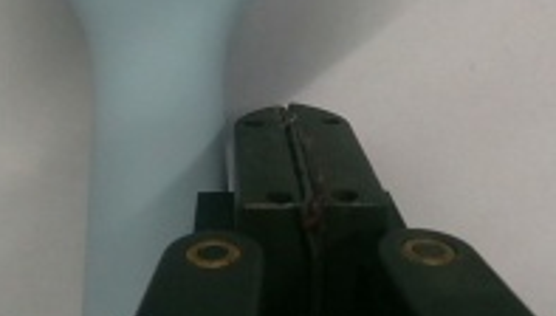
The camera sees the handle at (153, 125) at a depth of 9.6 cm.
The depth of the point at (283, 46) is 12.5 cm.
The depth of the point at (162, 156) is 9.8 cm.
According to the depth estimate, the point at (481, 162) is 12.4 cm from the camera.
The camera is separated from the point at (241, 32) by 12.5 cm.
